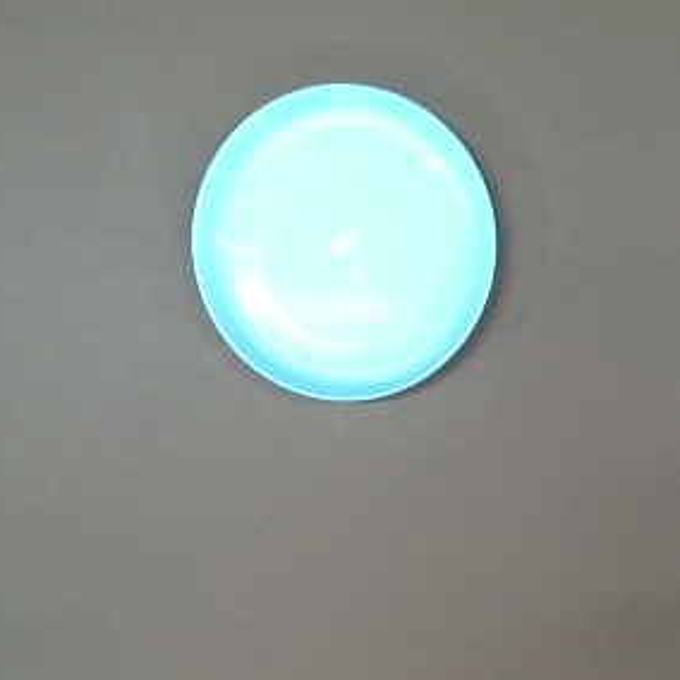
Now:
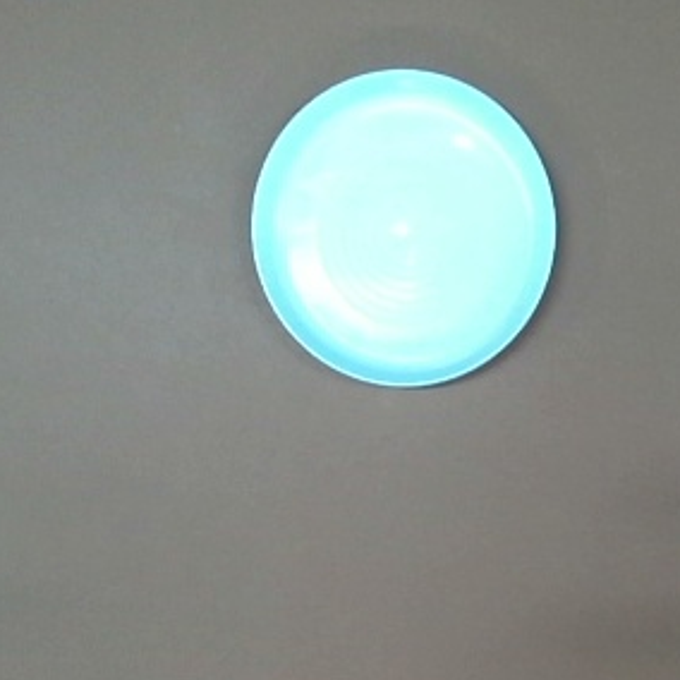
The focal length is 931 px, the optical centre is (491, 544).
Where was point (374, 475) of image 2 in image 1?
[331, 491]
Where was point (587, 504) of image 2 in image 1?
[546, 509]
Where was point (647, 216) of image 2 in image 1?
[589, 218]
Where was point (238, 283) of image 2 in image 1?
[184, 306]
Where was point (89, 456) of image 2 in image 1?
[45, 486]
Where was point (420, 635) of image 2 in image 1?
[386, 650]
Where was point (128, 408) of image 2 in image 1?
[81, 436]
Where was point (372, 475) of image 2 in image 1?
[328, 491]
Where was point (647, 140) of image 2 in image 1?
[585, 141]
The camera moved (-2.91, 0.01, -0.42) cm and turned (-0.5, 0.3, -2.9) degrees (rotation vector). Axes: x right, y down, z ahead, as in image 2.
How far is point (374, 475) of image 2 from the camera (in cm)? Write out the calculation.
In image 1: (331, 491)
Lens distortion: small
Corrected for the turn = (331, 491) rotated by (0.5, -0.3, 2.9) degrees = (329, 475)
Parallax in x = 329 - 374 = -45 px
Pixels from centre = 329 - 491 = -162 px
Depth = (focal length · move right - pixels from centre · move ahead) / parallax = (931 · (-2.91) - (-162) · (-0.42)) / (-45) = (-2709.21 - 68.04) / (-45) = -2777.25 / (-45) = 61.7 cm
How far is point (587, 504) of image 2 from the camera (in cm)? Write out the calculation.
In image 1: (546, 509)
Lens distortion: small
Corrected for the turn = (546, 509) rotated by (0.5, -0.3, 2.9) degrees = (543, 504)
Parallax in x = 543 - 587 = -44 px
Pixels from centre = 543 - 491 = 52 px
Depth = (focal length · move right - pixels from centre · move ahead) / parallax = (931 · (-2.91) - 52 · (-0.42)) / (-44) = (-2709.21 - (-21.84)) / (-44) = -2687.37 / (-44) = 61.1 cm
